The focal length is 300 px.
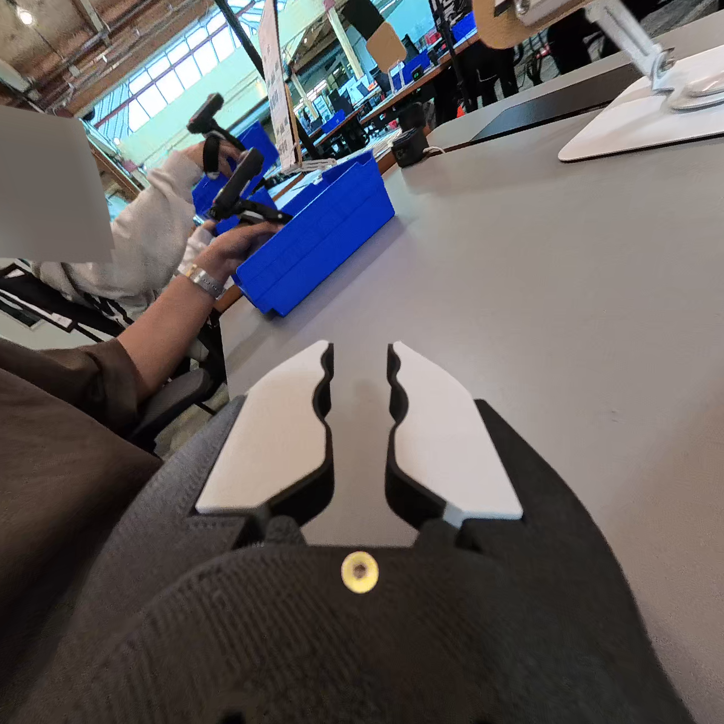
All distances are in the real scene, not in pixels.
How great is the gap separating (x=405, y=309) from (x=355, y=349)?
67mm

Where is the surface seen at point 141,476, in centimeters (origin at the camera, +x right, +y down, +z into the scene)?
(-20.7, 10.8, 28.6)

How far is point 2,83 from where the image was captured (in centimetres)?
345.1

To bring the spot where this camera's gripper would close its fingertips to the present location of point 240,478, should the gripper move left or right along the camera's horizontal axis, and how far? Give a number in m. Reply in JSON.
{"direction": "left", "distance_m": 0.028}

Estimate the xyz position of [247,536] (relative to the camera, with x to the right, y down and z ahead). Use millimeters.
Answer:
(-23, 35, 61)

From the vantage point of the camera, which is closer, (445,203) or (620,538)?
(620,538)

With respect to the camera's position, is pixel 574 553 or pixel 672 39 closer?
pixel 574 553

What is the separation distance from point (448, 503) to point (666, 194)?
0.989 feet

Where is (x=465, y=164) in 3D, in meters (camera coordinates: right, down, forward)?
(0.170, -0.324, 0.500)

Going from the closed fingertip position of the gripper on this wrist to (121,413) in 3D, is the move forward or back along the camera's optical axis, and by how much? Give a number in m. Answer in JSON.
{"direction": "forward", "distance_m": 0.263}

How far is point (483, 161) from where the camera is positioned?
467 mm

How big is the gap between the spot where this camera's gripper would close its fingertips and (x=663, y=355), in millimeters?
155

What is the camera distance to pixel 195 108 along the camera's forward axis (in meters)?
4.613

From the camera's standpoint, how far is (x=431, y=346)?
0.843ft

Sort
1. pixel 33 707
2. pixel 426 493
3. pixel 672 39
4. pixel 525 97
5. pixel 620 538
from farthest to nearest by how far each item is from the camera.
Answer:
pixel 525 97
pixel 672 39
pixel 620 538
pixel 426 493
pixel 33 707

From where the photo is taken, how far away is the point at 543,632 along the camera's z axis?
0.146 ft

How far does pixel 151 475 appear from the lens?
0.299 m

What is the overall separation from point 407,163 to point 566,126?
1.221 ft

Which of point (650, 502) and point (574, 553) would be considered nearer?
point (574, 553)

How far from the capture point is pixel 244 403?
9.2 centimetres

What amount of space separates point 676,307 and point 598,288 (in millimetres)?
44

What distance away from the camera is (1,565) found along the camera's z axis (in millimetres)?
176

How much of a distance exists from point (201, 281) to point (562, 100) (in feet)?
1.973

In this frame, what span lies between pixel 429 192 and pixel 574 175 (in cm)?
24.5

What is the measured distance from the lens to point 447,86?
2.043 metres

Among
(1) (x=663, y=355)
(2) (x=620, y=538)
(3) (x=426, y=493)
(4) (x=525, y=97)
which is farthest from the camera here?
(4) (x=525, y=97)

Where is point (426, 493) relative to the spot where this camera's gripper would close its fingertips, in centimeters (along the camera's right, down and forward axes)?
(1.5, 3.6, -7.8)
